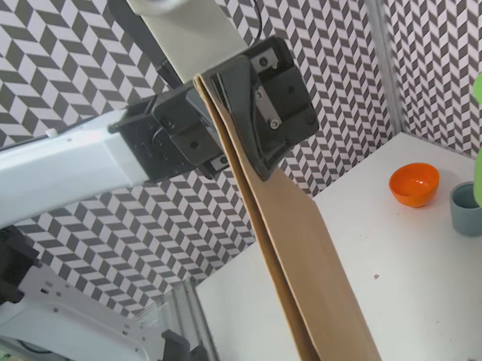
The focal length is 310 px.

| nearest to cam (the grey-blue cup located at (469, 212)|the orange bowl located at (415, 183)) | the grey-blue cup |
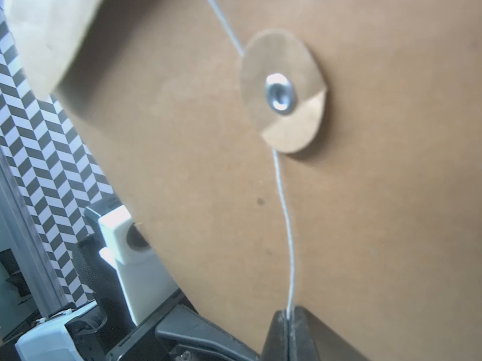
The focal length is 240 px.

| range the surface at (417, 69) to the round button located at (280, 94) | 2.6 cm |
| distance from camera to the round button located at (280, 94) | 5.3 cm |
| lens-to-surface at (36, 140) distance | 53.5 cm |
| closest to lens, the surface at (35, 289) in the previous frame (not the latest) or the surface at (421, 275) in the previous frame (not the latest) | the surface at (35, 289) in the previous frame (not the latest) |
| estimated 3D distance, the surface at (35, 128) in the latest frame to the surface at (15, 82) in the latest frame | 8.3 cm |
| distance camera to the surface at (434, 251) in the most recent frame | 4.9 cm |
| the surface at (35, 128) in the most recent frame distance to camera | 53.0 cm |
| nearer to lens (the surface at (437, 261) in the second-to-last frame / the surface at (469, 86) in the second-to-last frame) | the surface at (437, 261) in the second-to-last frame |
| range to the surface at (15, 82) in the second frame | 50.8 cm |
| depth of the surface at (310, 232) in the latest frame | 7.1 cm |
